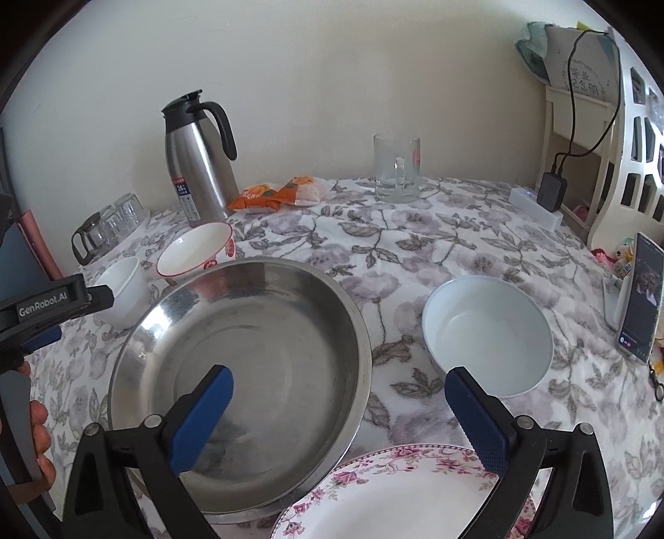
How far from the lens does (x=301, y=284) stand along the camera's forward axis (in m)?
0.223

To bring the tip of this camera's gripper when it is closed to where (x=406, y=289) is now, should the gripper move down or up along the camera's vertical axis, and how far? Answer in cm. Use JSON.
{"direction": "up", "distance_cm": 4.0}

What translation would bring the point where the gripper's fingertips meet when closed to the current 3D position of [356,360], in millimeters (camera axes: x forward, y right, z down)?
(27, 11, 7)

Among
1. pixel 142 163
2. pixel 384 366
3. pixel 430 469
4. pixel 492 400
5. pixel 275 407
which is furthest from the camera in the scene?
pixel 142 163

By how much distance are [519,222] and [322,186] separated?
36.1 cm

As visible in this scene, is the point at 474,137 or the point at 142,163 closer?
the point at 474,137

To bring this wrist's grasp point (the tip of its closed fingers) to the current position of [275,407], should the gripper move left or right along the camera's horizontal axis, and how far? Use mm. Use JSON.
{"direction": "left", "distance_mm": 46}

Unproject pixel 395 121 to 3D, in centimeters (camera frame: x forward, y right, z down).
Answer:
(44.9, 12.7, -36.9)

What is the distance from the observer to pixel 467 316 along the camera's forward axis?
20.5 cm

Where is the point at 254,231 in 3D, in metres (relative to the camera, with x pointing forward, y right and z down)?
(0.386, -0.131, -0.098)

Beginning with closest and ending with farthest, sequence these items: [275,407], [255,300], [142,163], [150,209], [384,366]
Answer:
[275,407], [384,366], [255,300], [142,163], [150,209]

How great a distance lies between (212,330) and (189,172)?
0.333 m

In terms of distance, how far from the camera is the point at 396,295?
26.8cm

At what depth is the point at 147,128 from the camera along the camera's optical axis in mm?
434

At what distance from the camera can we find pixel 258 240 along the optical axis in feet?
1.227

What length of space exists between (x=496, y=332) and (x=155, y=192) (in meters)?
0.843

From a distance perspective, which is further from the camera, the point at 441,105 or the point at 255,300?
the point at 441,105

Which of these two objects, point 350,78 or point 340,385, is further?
point 350,78

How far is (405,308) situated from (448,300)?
2.32 inches

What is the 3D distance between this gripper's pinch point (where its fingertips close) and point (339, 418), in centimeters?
4.5

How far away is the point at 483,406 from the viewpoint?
0.071 meters

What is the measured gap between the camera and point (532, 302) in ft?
0.564

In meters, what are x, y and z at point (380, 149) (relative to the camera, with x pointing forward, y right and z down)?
(0.364, 0.072, -0.233)

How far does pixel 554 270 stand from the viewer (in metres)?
0.259

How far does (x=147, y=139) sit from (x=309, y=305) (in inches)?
27.47

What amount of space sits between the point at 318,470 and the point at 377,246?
27.7cm

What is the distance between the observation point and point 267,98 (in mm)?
422
